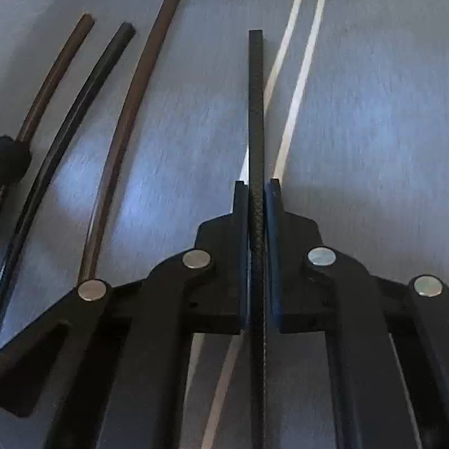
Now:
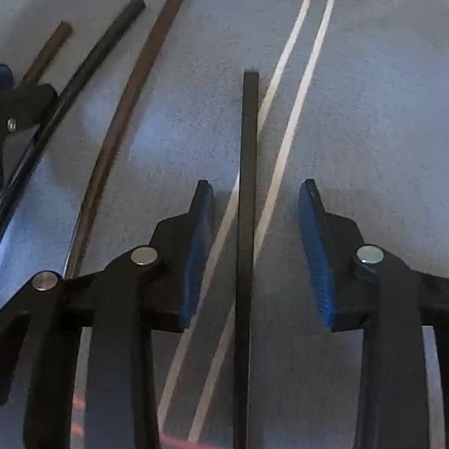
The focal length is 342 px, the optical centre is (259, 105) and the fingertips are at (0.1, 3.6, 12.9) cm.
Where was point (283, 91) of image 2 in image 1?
[276, 106]
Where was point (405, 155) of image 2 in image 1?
[410, 160]
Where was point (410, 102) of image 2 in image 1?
[412, 102]
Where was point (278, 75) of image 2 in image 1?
[270, 89]
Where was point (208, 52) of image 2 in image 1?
[199, 73]
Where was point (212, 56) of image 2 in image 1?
[203, 77]
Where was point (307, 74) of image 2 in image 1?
[299, 85]
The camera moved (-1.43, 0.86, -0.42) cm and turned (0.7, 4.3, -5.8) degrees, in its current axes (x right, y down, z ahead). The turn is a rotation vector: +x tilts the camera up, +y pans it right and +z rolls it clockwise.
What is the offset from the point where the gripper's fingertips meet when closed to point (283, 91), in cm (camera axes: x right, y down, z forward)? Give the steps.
Match in image 1: (276, 106)
Lens distortion: small
With the camera's turn undone = (276, 106) rotated by (-0.7, -4.3, 5.8) degrees = (250, 111)
Disparity in x = 250 − 283 = -33 px
Pixels from centre = 250 − 259 = -9 px
Depth = (focal length × move right − pixels from centre × move ahead) / disparity = (342 × (-1.43) − (-9) × (-0.42)) / (-33) = (-489.06 − 3.78) / (-33) = -492.84 / (-33) = 14.9 cm
Right of the camera = (x − centre x) × depth / focal length = (283 − 259) × 14.9 / 342 = 1.0 cm
Down from the camera = (y − centre y) × depth / focal length = (91 − 105) × 14.9 / 342 = -0.6 cm
Offset = (right, down, depth) − fingertips = (1.0, -0.6, 14.9) − (0.1, 3.6, 12.9) = (0.9, -4.2, 2.0) cm
Is that point where the fingertips would close? no
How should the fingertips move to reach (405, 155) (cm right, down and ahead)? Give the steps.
Match in image 1: (410, 160)
Lens distortion: noticeable, but triangulation still works here
With the camera's turn undone = (410, 160) rotated by (-0.7, -4.3, 5.8) degrees = (374, 176)
Disparity in x = 374 − 405 = -31 px
Pixels from centre = 374 − 259 = 115 px
Depth = (focal length × move right − pixels from centre × move ahead) / disparity = (342 × (-1.43) − 115 × (-0.42)) / (-31) = (-489.06 − (-48.3)) / (-31) = -440.76 / (-31) = 14.2 cm
Right of the camera ≈ 6.5 cm
Down from the camera ≈ 2.2 cm
Offset = (right, down, depth) − fingertips = (6.5, 2.2, 14.2) − (0.1, 3.6, 12.9) = (6.4, -1.4, 1.3) cm
Is that point where the fingertips would close? no
